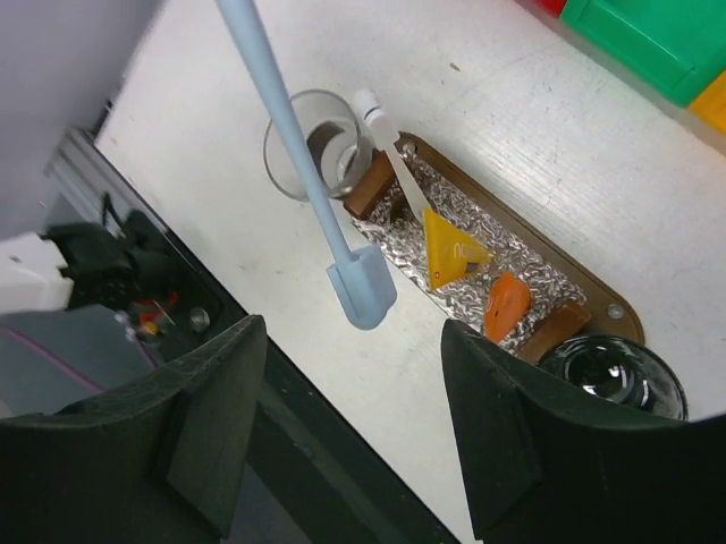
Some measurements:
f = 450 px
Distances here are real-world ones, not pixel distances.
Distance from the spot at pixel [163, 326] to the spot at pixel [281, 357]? I'd say 18 centimetres.
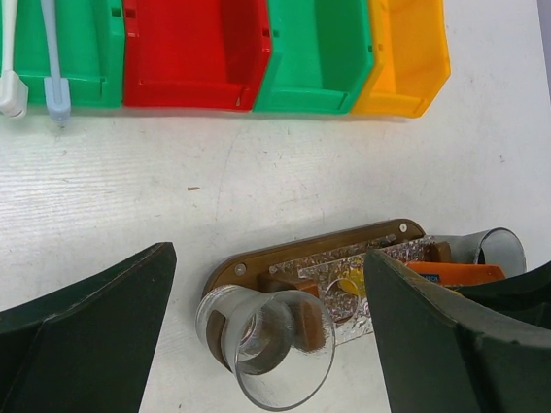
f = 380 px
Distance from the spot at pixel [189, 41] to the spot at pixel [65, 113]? I'd say 16 centimetres.
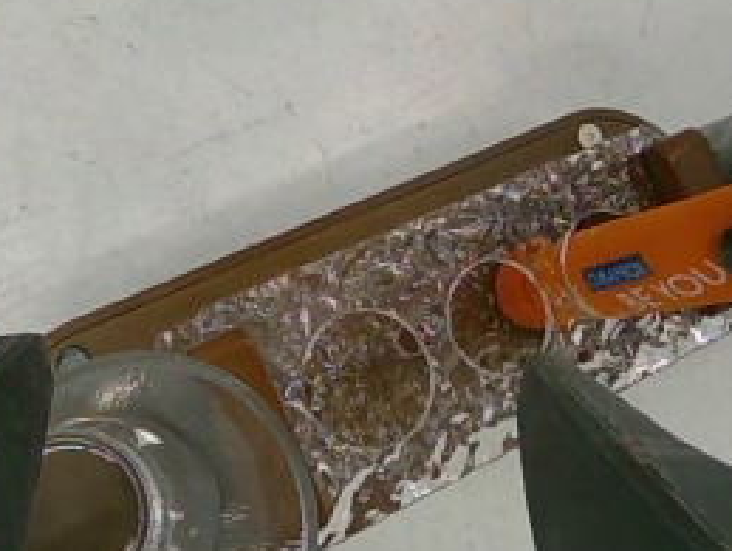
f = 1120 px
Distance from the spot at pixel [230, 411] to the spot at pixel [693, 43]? I'd say 33 centimetres.
